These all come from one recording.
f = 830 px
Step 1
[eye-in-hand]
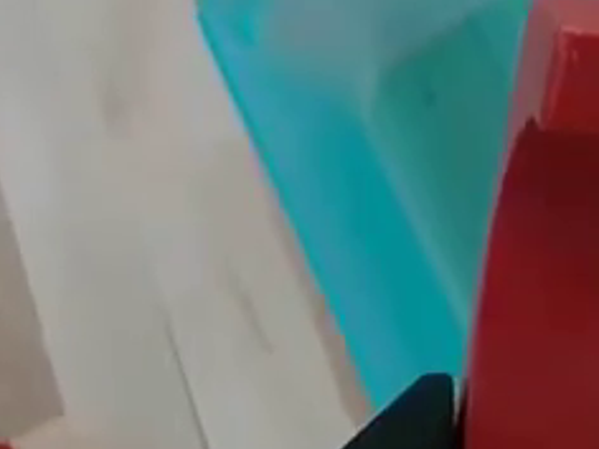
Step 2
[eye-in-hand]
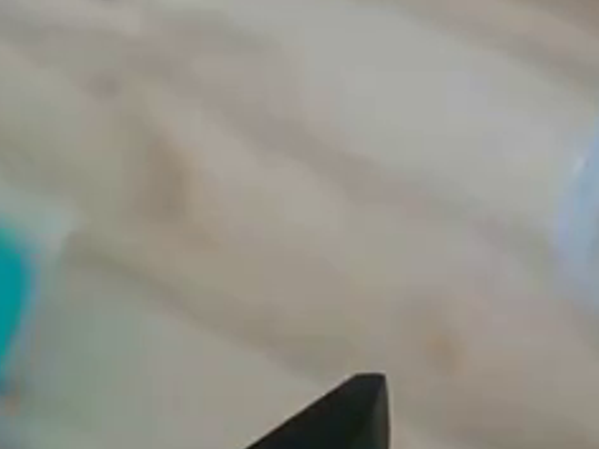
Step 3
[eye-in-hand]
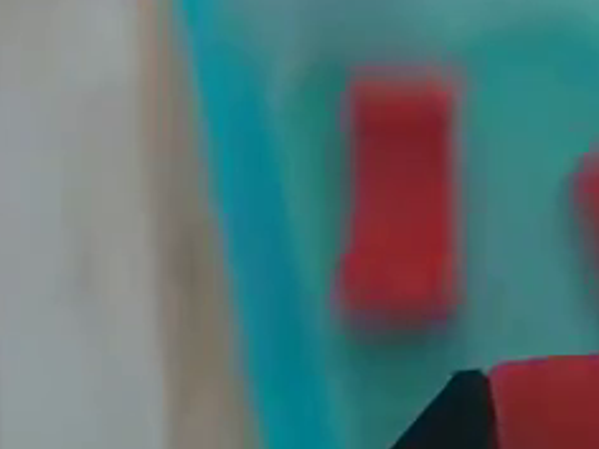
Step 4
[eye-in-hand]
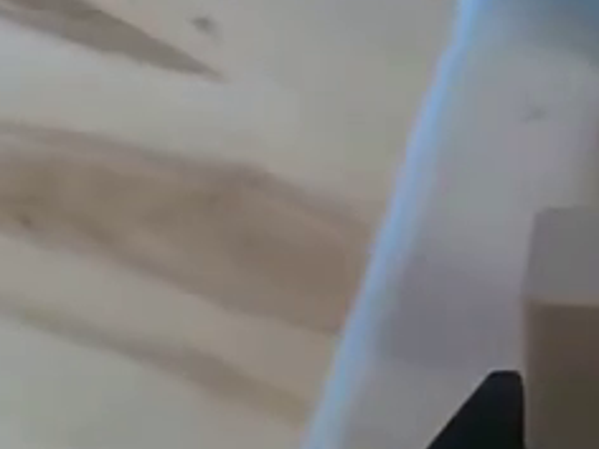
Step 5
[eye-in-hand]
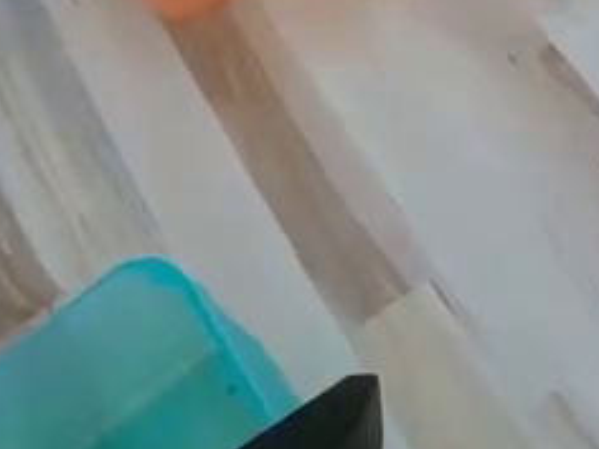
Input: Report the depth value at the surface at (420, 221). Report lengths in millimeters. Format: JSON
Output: {"estimate_mm": 314}
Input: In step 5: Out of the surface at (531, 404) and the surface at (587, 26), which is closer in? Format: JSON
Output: {"estimate": "surface at (531, 404)"}
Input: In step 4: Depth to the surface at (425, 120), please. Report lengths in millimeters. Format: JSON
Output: {"estimate_mm": 197}
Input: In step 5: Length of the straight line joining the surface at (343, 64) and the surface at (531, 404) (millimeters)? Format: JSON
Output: {"estimate_mm": 164}
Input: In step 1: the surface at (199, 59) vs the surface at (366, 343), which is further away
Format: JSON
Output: {"estimate": "surface at (199, 59)"}
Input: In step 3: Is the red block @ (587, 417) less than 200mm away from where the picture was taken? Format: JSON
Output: {"estimate": true}
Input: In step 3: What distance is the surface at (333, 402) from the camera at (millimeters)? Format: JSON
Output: {"estimate_mm": 216}
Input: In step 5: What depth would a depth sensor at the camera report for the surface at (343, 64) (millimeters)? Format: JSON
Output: {"estimate_mm": 353}
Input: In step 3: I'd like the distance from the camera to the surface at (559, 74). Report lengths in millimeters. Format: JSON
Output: {"estimate_mm": 235}
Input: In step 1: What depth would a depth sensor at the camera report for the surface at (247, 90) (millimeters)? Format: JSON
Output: {"estimate_mm": 183}
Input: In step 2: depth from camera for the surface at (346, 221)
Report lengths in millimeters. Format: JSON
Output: {"estimate_mm": 300}
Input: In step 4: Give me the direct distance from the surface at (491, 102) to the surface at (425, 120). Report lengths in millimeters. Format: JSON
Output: {"estimate_mm": 17}
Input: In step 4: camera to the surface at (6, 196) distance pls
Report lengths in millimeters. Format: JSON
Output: {"estimate_mm": 209}
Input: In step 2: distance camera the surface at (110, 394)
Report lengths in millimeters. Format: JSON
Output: {"estimate_mm": 323}
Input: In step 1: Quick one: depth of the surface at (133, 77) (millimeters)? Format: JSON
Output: {"estimate_mm": 281}
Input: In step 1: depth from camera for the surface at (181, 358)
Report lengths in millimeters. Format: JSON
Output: {"estimate_mm": 252}
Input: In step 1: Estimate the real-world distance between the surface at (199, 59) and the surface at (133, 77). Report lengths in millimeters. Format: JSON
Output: {"estimate_mm": 25}
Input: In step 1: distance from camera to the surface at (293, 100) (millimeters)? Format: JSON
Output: {"estimate_mm": 205}
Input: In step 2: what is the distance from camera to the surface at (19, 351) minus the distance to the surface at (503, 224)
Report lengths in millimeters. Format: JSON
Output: {"estimate_mm": 61}
